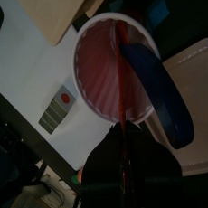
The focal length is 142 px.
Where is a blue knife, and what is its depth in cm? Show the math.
Pixel: (163, 98)
Opposite edges: (149, 97), (174, 84)
Size in the image = √((174 − 149)² + (97 − 84)²) = 28 px
True size ≈ 2.4 cm
Depth = focal length × true size / size in the image = 142 × 2.4 / 28 = 12.2 cm
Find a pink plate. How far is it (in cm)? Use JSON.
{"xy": [203, 89], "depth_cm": 24.8}
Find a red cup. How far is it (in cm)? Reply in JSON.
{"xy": [99, 74], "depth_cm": 21.2}
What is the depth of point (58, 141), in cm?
43.4
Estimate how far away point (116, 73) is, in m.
0.229
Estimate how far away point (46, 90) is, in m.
0.343
